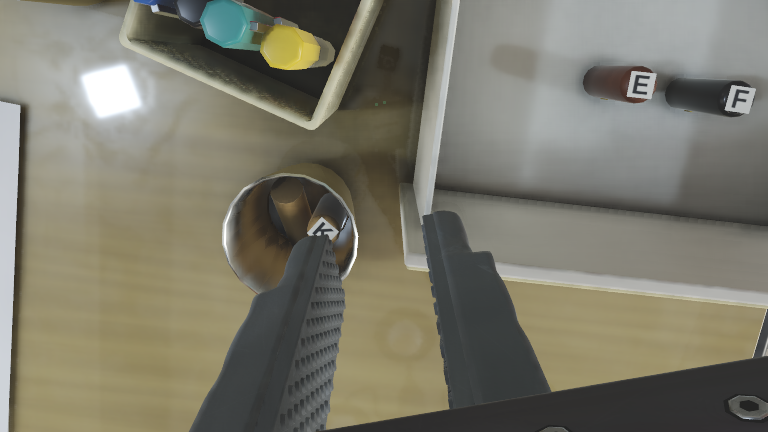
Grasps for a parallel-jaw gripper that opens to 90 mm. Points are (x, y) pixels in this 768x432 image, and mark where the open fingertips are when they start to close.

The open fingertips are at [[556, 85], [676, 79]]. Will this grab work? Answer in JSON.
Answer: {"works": true}

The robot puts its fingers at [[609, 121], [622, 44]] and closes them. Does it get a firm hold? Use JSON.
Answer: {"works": true}

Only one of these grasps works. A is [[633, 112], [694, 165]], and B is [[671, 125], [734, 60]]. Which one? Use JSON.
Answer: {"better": "B", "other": "misses"}

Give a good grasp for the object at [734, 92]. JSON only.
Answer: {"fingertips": [[697, 133], [714, 56]]}

